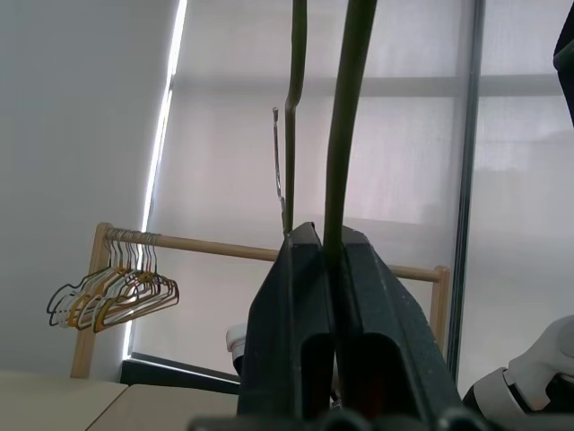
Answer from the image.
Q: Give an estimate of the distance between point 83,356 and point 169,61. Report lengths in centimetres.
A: Roughly 106.5 centimetres.
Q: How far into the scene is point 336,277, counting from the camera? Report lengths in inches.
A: Roughly 2.9 inches.
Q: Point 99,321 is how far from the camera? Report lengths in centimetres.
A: Roughly 69.8 centimetres.
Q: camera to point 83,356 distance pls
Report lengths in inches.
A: Roughly 31.5 inches.
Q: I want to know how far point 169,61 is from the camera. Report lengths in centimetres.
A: Roughly 134.5 centimetres.
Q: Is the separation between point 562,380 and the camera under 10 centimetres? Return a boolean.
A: False
